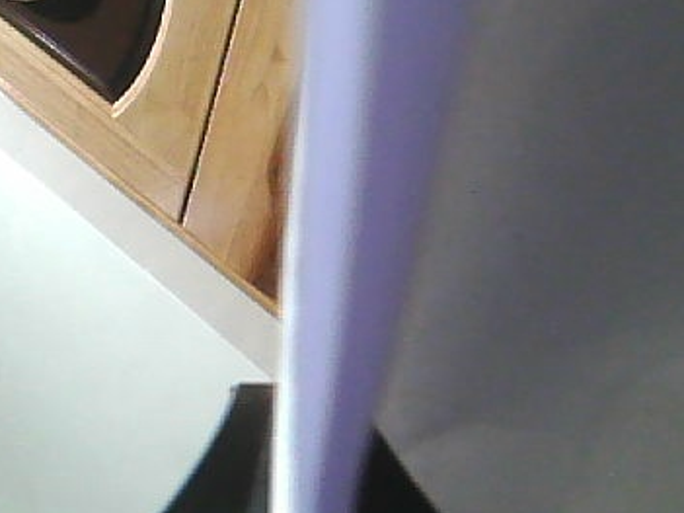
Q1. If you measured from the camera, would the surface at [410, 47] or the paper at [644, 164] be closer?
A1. The surface at [410, 47]

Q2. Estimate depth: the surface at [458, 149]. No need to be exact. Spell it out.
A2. Three hundred seventy-four millimetres

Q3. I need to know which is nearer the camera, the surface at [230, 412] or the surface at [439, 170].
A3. The surface at [230, 412]

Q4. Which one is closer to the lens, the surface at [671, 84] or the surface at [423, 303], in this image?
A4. The surface at [671, 84]

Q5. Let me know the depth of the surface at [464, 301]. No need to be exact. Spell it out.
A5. Four hundred fifteen millimetres

